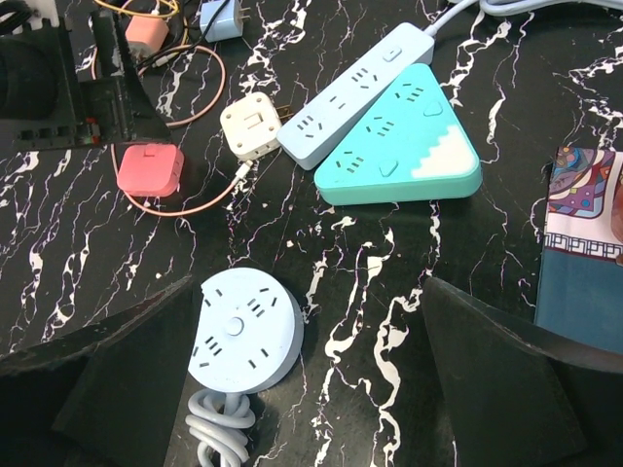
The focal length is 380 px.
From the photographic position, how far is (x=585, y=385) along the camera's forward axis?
0.058m

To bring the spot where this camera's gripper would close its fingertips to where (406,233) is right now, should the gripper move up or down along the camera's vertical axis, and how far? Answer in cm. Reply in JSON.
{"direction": "up", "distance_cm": 2.3}

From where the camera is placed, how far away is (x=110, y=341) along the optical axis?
0.086m

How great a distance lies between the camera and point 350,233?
34.4cm

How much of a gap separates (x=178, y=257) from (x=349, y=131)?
0.671 ft

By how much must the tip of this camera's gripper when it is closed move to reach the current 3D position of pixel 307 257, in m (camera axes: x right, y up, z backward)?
(-0.006, 0.002, -0.197)

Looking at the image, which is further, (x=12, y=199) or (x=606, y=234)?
(x=12, y=199)

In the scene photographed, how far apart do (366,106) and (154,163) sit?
0.226 metres

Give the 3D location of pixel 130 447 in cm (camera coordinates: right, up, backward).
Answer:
(-4.6, -5.2, -9.3)

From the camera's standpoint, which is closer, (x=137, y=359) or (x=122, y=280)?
(x=137, y=359)

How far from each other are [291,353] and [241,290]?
0.066 metres

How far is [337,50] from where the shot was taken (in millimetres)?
413

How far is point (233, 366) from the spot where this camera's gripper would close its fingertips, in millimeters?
179

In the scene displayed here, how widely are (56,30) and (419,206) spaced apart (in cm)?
31.4

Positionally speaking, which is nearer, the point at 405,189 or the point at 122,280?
the point at 405,189

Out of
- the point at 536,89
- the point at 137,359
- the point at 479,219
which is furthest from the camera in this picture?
the point at 536,89

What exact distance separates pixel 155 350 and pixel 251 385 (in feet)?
0.646

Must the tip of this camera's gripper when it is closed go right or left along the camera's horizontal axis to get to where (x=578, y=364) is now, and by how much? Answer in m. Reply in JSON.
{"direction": "right", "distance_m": 0.047}

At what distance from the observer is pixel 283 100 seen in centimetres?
40.8

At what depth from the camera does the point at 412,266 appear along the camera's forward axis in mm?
323

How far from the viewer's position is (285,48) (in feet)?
1.415

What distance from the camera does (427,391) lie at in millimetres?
290

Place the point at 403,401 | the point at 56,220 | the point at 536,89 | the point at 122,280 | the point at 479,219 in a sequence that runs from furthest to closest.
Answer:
the point at 56,220, the point at 122,280, the point at 536,89, the point at 479,219, the point at 403,401

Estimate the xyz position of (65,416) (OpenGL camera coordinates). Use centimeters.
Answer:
(-4.6, -3.3, -7.0)

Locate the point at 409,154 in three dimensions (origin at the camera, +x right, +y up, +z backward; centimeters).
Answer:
(7.6, 6.8, -31.0)

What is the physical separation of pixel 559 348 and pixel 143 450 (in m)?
0.104

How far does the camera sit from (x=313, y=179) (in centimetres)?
36.9
